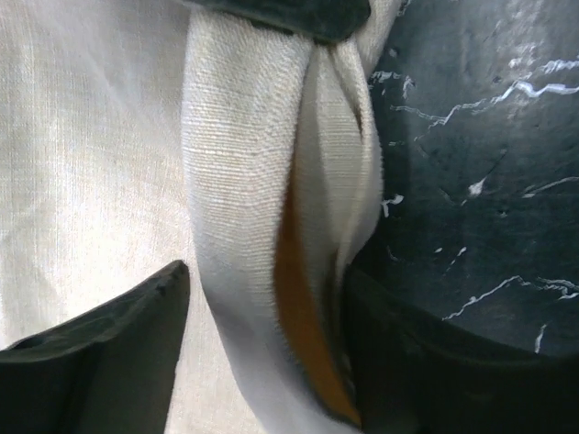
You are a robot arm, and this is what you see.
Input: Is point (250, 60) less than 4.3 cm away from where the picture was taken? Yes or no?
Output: No
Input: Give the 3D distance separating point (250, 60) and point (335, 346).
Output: 8.7 cm
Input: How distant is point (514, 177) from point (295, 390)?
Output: 10.8 cm
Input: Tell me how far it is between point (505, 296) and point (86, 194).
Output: 19.6 cm
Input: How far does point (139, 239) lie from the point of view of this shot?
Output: 19.4 cm
